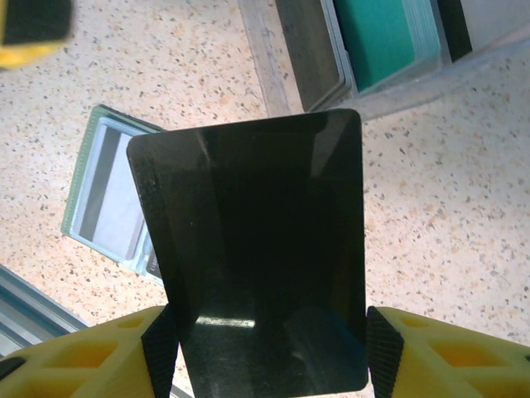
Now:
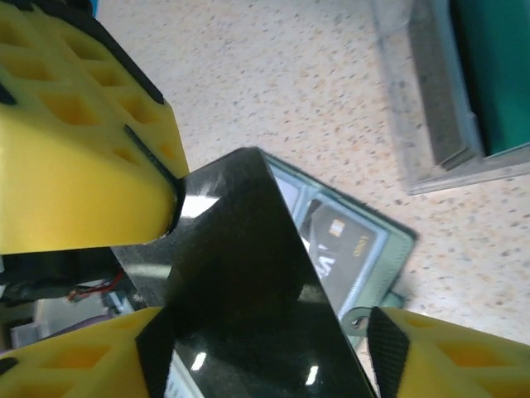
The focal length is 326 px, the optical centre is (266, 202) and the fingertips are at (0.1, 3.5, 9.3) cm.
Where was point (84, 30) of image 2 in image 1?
out of view
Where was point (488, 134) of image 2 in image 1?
[356, 72]
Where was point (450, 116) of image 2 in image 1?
[324, 54]
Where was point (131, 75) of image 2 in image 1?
out of view
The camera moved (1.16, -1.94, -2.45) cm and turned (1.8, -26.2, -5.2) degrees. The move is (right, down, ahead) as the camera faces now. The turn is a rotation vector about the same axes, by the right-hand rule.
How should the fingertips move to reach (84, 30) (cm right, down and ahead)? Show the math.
In image 1: out of view, so can't triangulate
Estimated depth ≈ 9.3 cm
Right of the camera = (x − centre x) × depth / focal length = (84 − 266) × 9.3 / 326 = -5.2 cm
Down from the camera = (y − centre y) × depth / focal length = (30 − 202) × 9.3 / 326 = -4.9 cm
Offset = (right, down, depth) − fingertips = (-5.2, -4.9, 9.3) − (0.1, 3.5, 9.3) = (-5.3, -8.4, 0.0) cm
Would closing now pinch that exact spot? no
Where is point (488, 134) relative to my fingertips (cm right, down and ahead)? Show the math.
In image 1: (356, 72)
Lens distortion: small
Corrected for the turn = (356, 72) rotated by (-1.8, 26.2, 5.2) degrees = (569, 66)
Parallax in x = 569 − 488 = 81 px
Pixels from centre = 569 − 266 = 303 px
Depth = (focal length × move right − pixels from centre × move ahead) / parallax = (326 × 1.16 − 303 × (-2.45)) / 81 = (378.16 − (-742.35)) / 81 = 1120.51 / 81 = 13.8 cm
Right of the camera = (x − centre x) × depth / focal length = (488 − 266) × 13.8 / 326 = 9.4 cm
Down from the camera = (y − centre y) × depth / focal length = (134 − 202) × 13.8 / 326 = -2.9 cm
Offset = (right, down, depth) − fingertips = (9.4, -2.9, 13.8) − (0.1, 3.5, 9.3) = (9.3, -6.4, 4.5) cm
Would closing now pinch that exact spot? no
